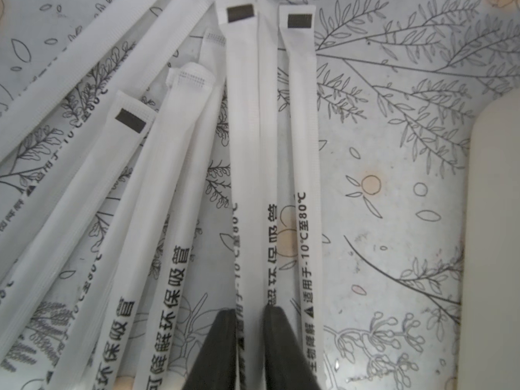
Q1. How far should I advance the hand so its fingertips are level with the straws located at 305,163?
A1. Approx. 0.031 m.

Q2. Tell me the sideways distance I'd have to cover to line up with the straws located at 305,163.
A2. 0.024 m to the right.

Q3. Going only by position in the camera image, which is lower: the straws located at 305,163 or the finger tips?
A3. The finger tips.

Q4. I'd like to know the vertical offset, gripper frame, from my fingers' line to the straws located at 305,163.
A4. 0.044 m up.

